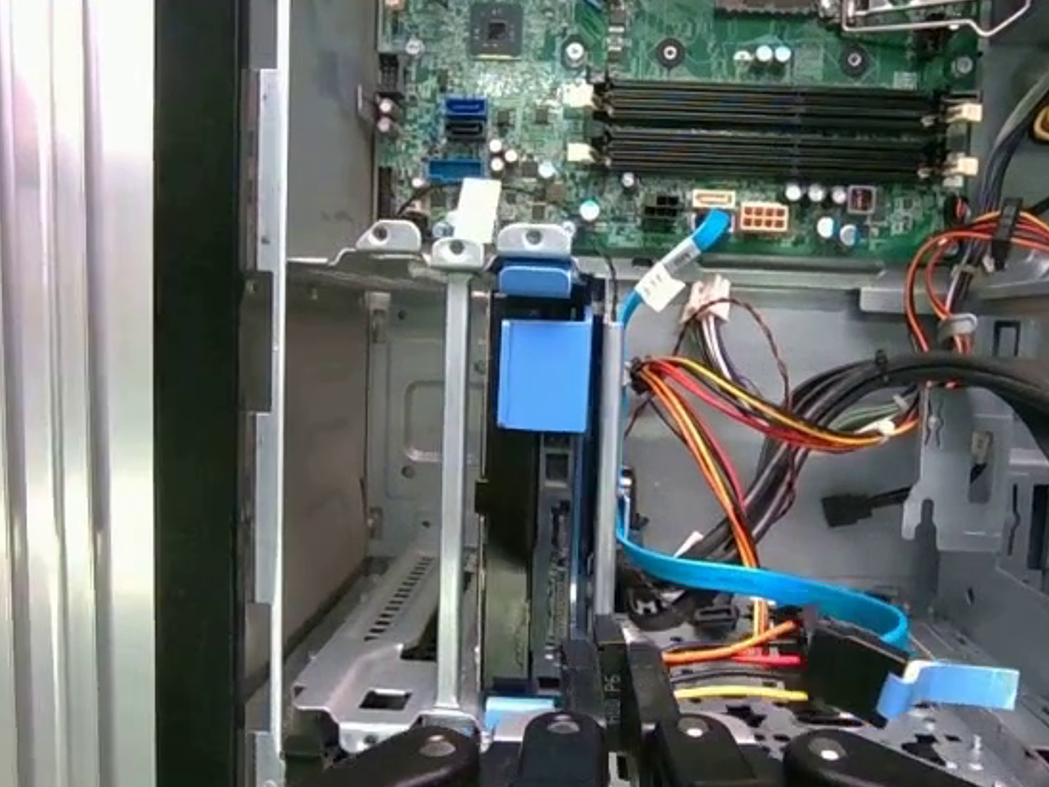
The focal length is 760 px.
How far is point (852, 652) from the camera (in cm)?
13.5
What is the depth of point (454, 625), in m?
0.19
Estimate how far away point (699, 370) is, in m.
0.27
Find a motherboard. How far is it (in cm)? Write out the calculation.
Position in the image: (646, 69)
Opposite edges: (379, 89), (975, 89)
Size in pixels = 975 - 379 = 596 px
True size: about 24.1 cm
Depth = focal length * true size / size in pixels = 760 * 24.1 / 596 = 30.7 cm
